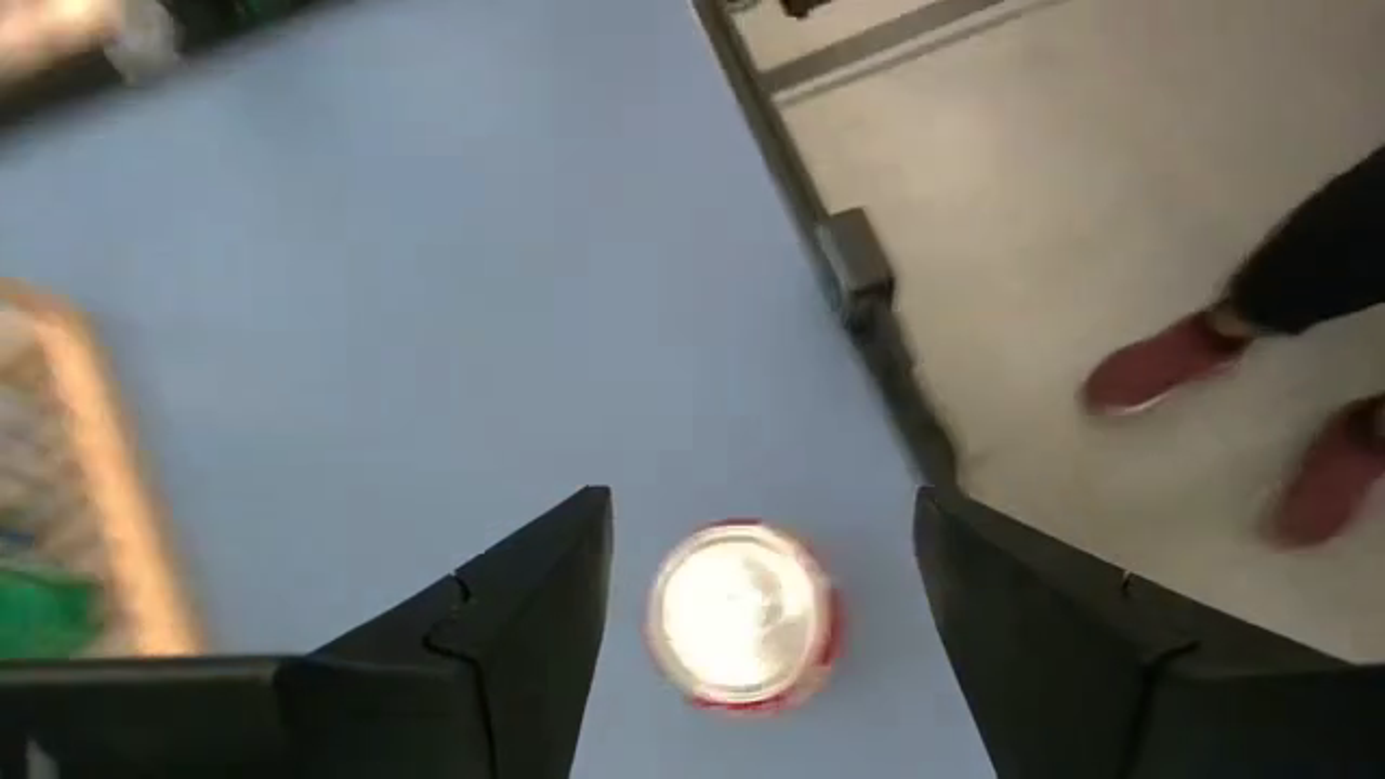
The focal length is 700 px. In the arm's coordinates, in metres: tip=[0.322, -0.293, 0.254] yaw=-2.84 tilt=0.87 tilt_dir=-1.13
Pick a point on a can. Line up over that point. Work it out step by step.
Can: at (743, 626)
Spot straight below the gripper: (802, 648)
Error right in the picture ≈ -0.018 m
Error up in the picture ≈ 0.007 m
Picture right, in the arm's axes = (cos(yaw), sin(yaw)) = (cos(-2.84), sin(-2.84)) = (-0.955, -0.297)
Picture up, in the arm's axes = (-sin(yaw), cos(yaw)) = (0.297, -0.955)
Move = error right · picture right + error up · picture up = -0.018 · (-0.955, -0.297) + 0.007 · (0.297, -0.955) = (0.019, -0.001) m
New position = tip + move = (0.322, -0.293) + (0.019, -0.001) = (0.341, -0.294) m
Distance to move = √(0.019² + (-0.001)²) = 0.019 m
Lined up already (within 0.02 m)? 0.019 < 0.02, so yes
